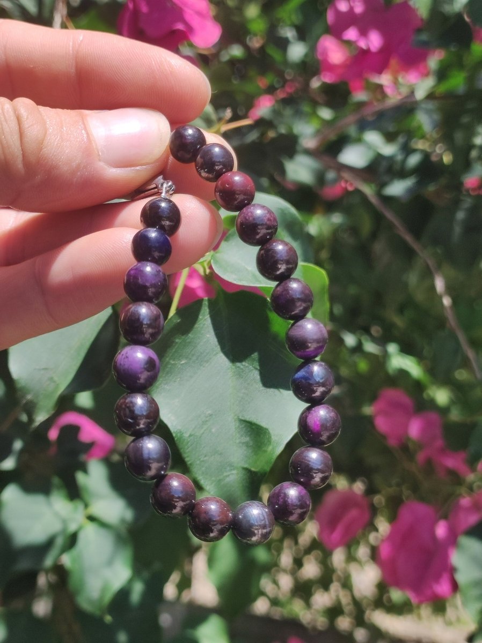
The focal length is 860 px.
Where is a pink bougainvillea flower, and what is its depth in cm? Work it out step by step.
Pixel: (418, 553)
Edge pixels: (410, 501), (426, 601)
Apparent span = √((426 - 410)² + (601 - 501)²) = 101 px
True span ≈ 3.0 cm
Depth = focal length · true span / apparent span = 860 · 3.0 / 101 = 25.5 cm
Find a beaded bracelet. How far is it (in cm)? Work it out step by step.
Pixel: (148, 366)
Edge pixels: (187, 125), (241, 539)
Apparent span = √((241 - 187)² + (539 - 125)²) = 418 px
True span ≈ 8.0 cm
Depth = focal length · true span / apparent span = 860 · 8.0 / 418 = 16.5 cm
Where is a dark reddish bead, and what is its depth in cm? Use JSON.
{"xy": [147, 457], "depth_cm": 15.6}
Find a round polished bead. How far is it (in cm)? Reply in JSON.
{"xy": [136, 367], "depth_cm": 15.6}
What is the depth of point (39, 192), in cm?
17.1
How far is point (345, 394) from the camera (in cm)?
26.6
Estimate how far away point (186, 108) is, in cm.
18.7
